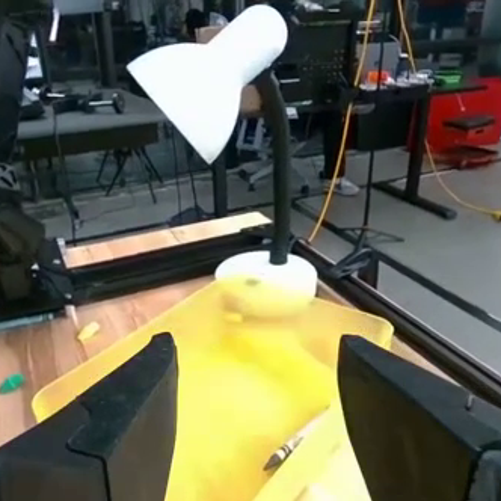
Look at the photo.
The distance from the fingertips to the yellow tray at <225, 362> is 15 in.
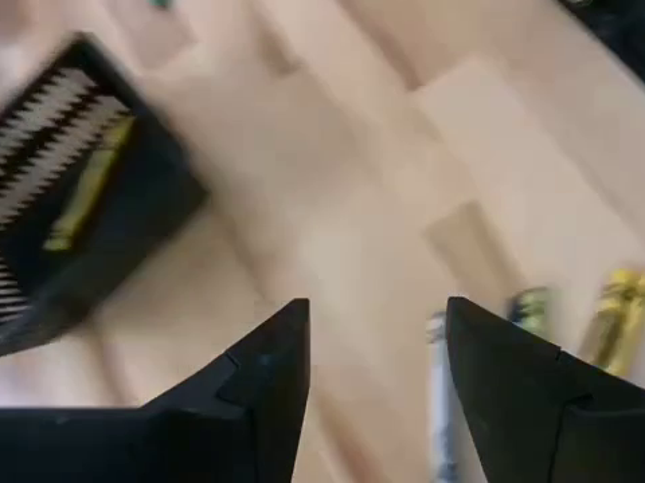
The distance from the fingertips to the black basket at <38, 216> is 11 in.
